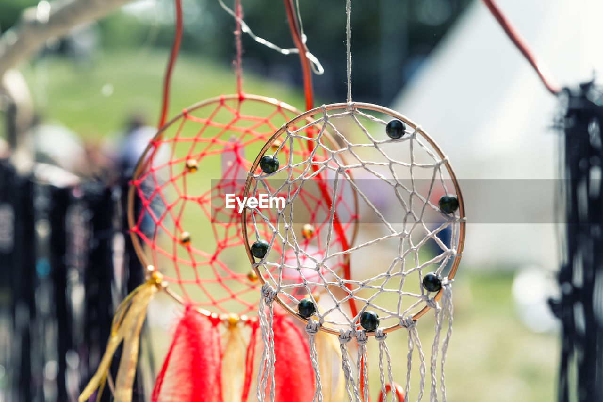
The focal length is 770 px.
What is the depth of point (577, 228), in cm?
55.1
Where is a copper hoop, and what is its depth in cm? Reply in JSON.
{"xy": [414, 127], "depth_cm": 43.4}
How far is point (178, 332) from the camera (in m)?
0.532
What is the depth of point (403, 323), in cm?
43.8
